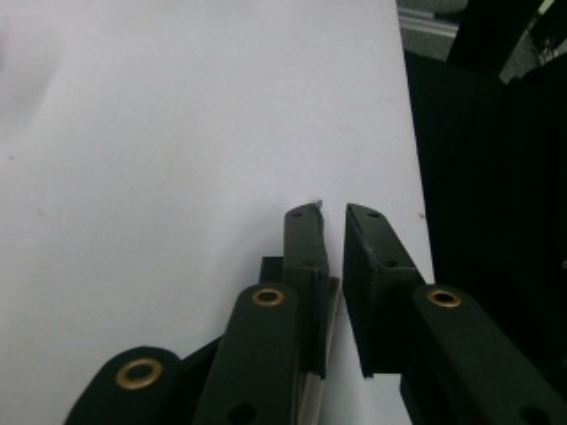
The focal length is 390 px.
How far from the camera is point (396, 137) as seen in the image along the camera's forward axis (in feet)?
0.473

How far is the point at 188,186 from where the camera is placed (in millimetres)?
124

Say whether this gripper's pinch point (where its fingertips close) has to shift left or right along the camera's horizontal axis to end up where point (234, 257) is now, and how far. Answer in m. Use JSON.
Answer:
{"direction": "left", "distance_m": 0.028}

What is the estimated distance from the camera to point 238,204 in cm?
12.4

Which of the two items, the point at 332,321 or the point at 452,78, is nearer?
the point at 332,321

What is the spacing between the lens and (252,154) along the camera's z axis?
0.435 ft

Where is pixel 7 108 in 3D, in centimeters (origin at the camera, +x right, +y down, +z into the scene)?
(-9.0, -3.4, 12.8)

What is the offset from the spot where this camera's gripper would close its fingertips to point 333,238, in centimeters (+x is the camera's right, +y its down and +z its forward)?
(0.1, 0.0, 0.1)

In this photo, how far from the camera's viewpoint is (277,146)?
0.445 feet

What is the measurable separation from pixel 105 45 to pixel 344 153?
98 mm

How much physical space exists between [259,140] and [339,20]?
0.076 meters

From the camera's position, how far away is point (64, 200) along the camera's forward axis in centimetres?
11.7

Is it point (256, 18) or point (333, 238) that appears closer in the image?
point (333, 238)

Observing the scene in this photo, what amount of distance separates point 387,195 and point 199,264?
67mm

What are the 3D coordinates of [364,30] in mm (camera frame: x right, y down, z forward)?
(36, -80, 168)

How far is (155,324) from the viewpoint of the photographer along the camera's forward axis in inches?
4.13

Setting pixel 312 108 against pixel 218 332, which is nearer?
pixel 218 332

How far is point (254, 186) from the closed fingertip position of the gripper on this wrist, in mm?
32

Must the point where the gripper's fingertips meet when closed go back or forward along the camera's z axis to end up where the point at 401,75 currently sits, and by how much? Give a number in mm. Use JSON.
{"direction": "forward", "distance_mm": 46}

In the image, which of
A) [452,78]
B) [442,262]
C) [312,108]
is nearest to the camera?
[312,108]

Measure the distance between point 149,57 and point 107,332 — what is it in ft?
0.327

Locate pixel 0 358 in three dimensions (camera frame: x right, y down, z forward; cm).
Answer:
(-7.0, 3.6, 9.7)

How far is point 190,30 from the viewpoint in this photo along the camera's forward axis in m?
0.155

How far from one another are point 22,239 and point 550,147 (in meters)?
0.246

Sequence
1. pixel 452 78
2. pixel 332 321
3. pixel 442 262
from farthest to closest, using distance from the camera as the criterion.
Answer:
pixel 452 78 > pixel 442 262 > pixel 332 321

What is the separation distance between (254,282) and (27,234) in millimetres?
66

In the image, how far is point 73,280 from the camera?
10.7 centimetres
